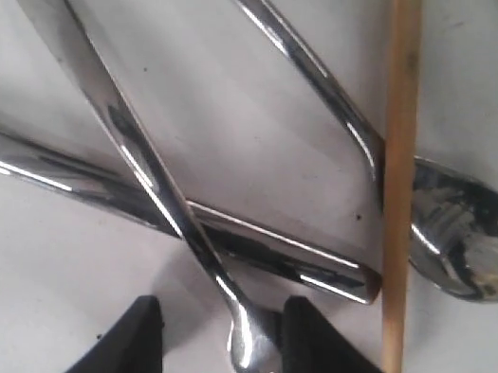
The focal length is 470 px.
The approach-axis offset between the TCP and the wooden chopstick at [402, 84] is 0.012 meters.
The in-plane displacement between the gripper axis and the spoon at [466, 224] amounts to 0.055 meters right and 0.030 meters up.
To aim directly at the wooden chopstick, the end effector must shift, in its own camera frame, up.
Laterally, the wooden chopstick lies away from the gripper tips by 0.042 meters right.
